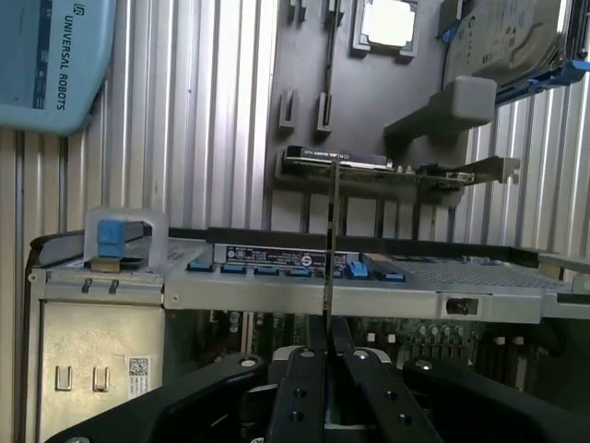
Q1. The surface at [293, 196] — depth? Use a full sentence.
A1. The distance from the camera to the surface at [293, 196] is 37 cm.

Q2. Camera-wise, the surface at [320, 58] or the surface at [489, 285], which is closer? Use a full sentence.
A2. In this photo, of the surface at [320, 58] and the surface at [489, 285], the one closer to the camera is the surface at [489, 285].

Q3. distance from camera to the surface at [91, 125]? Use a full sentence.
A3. Along the camera's viewing axis, the surface at [91, 125] is 35 cm out.

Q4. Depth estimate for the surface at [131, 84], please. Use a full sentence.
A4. Along the camera's viewing axis, the surface at [131, 84] is 35 cm out.

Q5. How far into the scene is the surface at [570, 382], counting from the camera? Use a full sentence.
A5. The picture puts the surface at [570, 382] at a depth of 32 cm.

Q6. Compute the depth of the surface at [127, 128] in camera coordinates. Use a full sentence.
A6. The surface at [127, 128] lies at roughly 35 cm from the camera.

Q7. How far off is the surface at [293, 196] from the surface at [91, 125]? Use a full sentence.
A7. The vector from the surface at [91, 125] to the surface at [293, 196] has a length of 21 cm.

